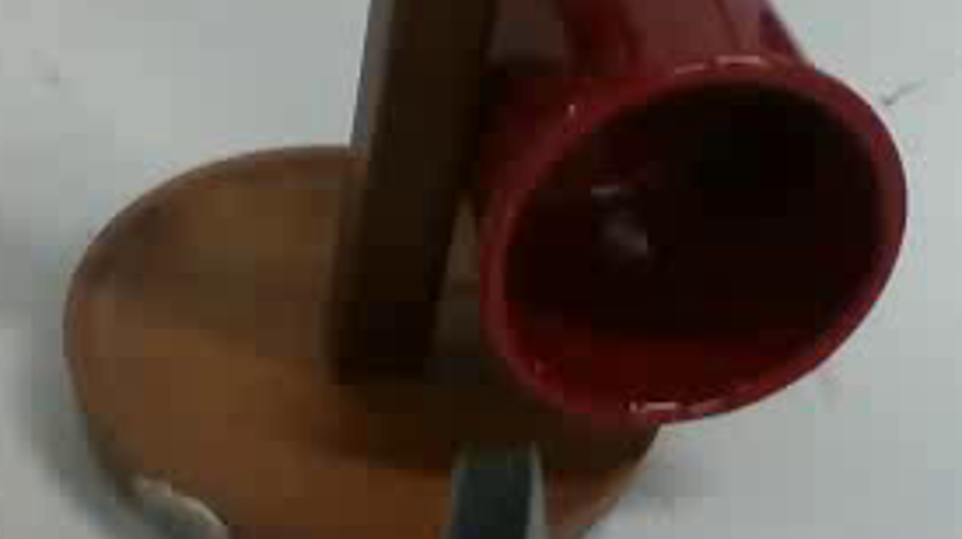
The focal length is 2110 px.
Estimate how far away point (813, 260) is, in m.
0.506
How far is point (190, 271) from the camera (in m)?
0.531
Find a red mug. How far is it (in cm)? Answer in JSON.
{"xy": [690, 194], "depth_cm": 54.5}
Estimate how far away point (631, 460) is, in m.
0.511
